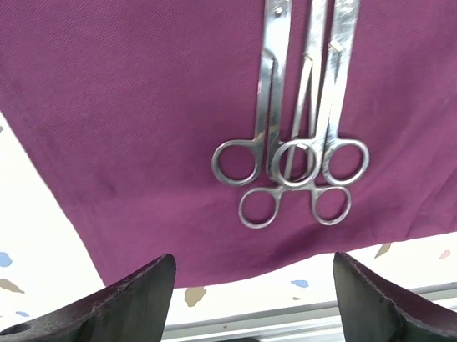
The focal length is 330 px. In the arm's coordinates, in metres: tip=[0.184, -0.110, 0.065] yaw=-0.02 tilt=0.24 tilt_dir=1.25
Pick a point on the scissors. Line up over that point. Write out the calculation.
Scissors: pixel (277, 14)
Where the gripper would land: (251, 196)
Gap right in the picture ~ 0.013 m
Gap up in the picture ~ 0.092 m
Picture right, in the arm's axes = (cos(yaw), sin(yaw)) = (cos(-0.02), sin(-0.02)) = (1.000, -0.020)
Picture up, in the arm's axes = (-sin(yaw), cos(yaw)) = (0.020, 1.000)
Move = gap right * picture right + gap up * picture up = 0.013 * (1.000, -0.020) + 0.092 * (0.020, 1.000) = (0.015, 0.092) m
Goal = tip + move = (0.184, -0.110) + (0.015, 0.092) = (0.199, -0.018) m
Distance to move = sqrt(0.015**2 + 0.092**2) = 0.093 m
Lined up to begin with (within 0.02 m)? 0.093 >= 0.02, so no
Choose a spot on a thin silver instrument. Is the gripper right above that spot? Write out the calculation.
Thin silver instrument: pixel (311, 74)
Where the gripper would land: (251, 196)
Gap right in the picture ~ 0.030 m
Gap up in the picture ~ 0.068 m
Picture right, in the arm's axes = (cos(yaw), sin(yaw)) = (cos(-0.02), sin(-0.02)) = (1.000, -0.020)
Picture up, in the arm's axes = (-sin(yaw), cos(yaw)) = (0.020, 1.000)
Move = gap right * picture right + gap up * picture up = 0.030 * (1.000, -0.020) + 0.068 * (0.020, 1.000) = (0.031, 0.067) m
Goal = tip + move = (0.184, -0.110) + (0.031, 0.067) = (0.215, -0.043) m
Distance to move = sqrt(0.031**2 + 0.067**2) = 0.074 m
Lined up (within 0.02 m)? 0.074 >= 0.02, so no
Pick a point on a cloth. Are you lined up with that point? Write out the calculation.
Cloth: pixel (123, 92)
Where the gripper would land: (251, 196)
Gap right in the picture ~ -0.059 m
Gap up in the picture ~ 0.060 m
Picture right, in the arm's axes = (cos(yaw), sin(yaw)) = (cos(-0.02), sin(-0.02)) = (1.000, -0.020)
Picture up, in the arm's axes = (-sin(yaw), cos(yaw)) = (0.020, 1.000)
Move = gap right * picture right + gap up * picture up = -0.059 * (1.000, -0.020) + 0.060 * (0.020, 1.000) = (-0.058, 0.061) m
Goal = tip + move = (0.184, -0.110) + (-0.058, 0.061) = (0.126, -0.049) m
Distance to move = sqrt((-0.058)**2 + 0.061**2) = 0.084 m
Lined up (within 0.02 m)? 0.084 >= 0.02, so no
